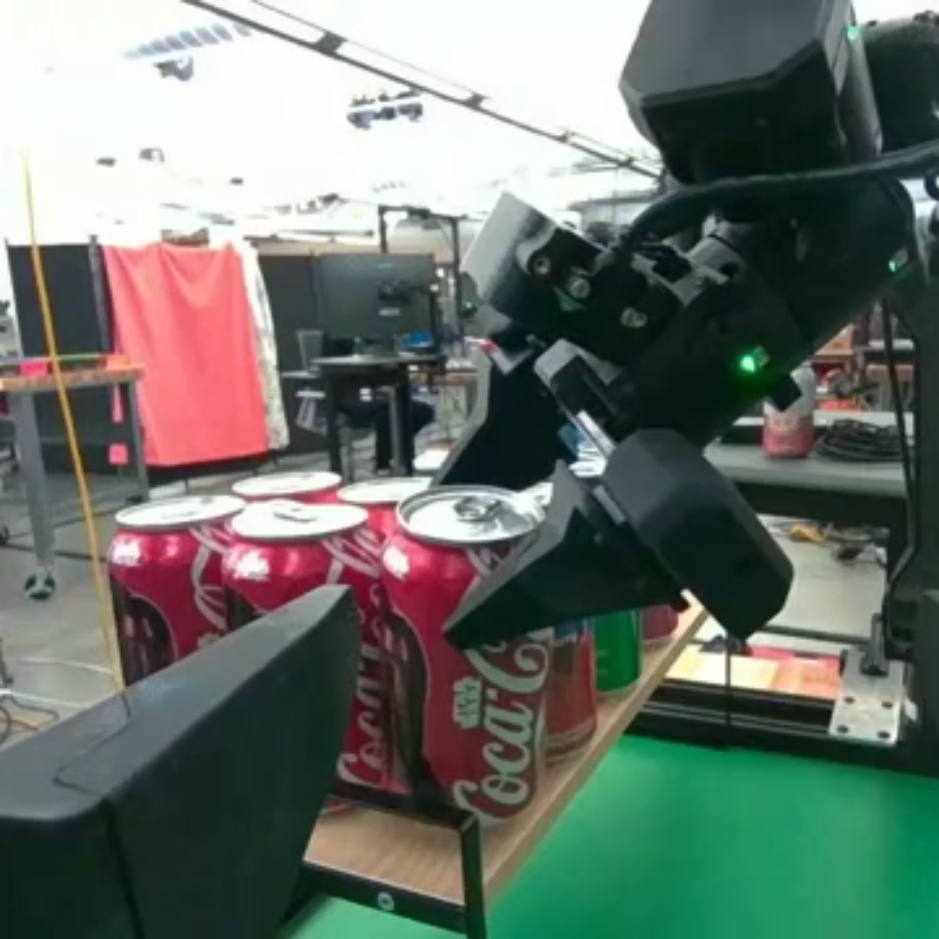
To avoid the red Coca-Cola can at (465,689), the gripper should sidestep right.
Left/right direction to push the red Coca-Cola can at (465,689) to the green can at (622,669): right.
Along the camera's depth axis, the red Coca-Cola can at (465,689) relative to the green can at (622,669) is closer.
